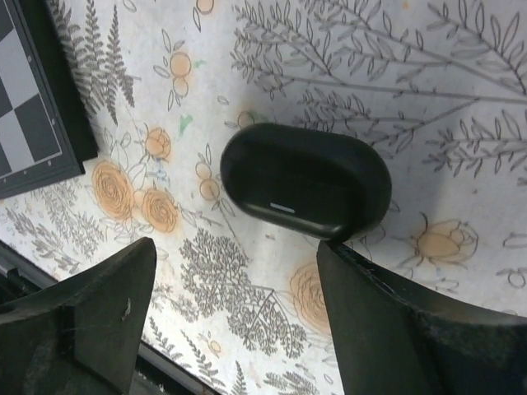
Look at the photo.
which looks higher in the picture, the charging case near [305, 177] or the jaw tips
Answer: The charging case near [305, 177]
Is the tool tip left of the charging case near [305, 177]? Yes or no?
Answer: Yes
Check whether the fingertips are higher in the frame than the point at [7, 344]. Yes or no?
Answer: Yes
